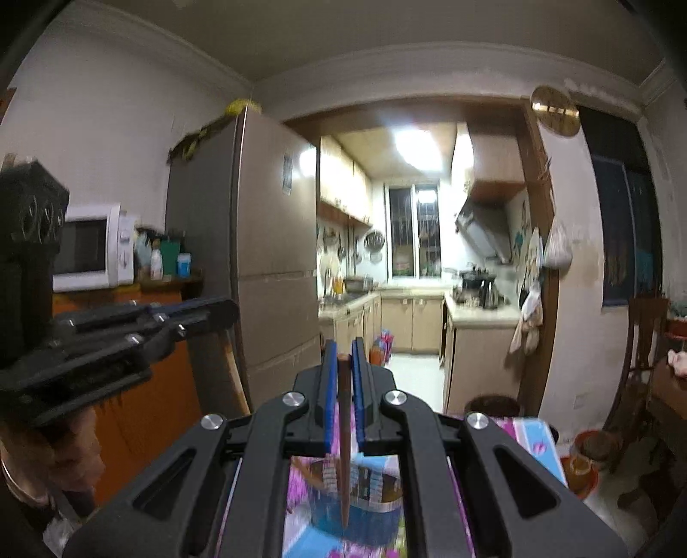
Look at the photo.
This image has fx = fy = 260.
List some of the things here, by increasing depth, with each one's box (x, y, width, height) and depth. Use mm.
- white bottle: [150, 246, 13, 34]; 762 mm
- blue cup: [177, 253, 14, 25]; 866 mm
- silver refrigerator: [166, 110, 154, 307]; 892 mm
- white plastic bag: [542, 216, 31, 53]; 1002 mm
- white plastic bag: [524, 327, 16, 28]; 1178 mm
- white plastic bag: [521, 282, 20, 39]; 1208 mm
- range hood: [456, 199, 56, 65]; 1981 mm
- black cooking pot: [459, 269, 37, 22]; 1992 mm

